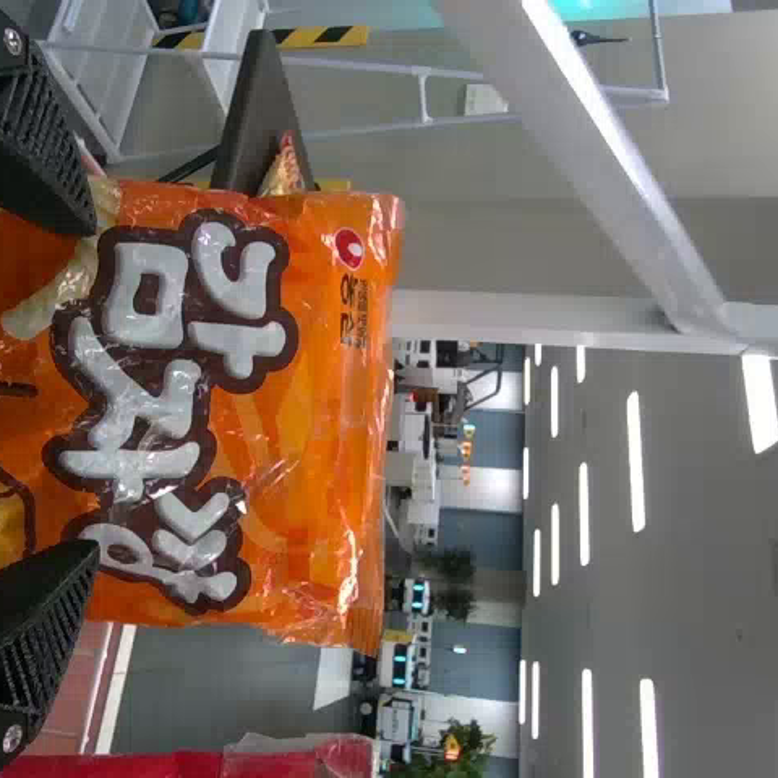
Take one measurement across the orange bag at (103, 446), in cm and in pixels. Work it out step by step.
Physical size ~ 14.0 cm
Edge pixels: (98, 621), (112, 177)
Size in the image = sqrt((112 - 98)**2 + (621 - 177)**2) = 444 px
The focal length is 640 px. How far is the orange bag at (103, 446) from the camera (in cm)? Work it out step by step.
Distance from the camera = focal length * physical size / size in the image = 640 * 14.0 / 444 = 20.2 cm
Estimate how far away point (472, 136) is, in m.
1.72
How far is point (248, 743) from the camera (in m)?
0.20
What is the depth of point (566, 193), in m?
1.69
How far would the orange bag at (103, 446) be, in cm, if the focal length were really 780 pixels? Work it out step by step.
Distance from the camera = focal length * physical size / size in the image = 780 * 14.0 / 444 = 24.6 cm
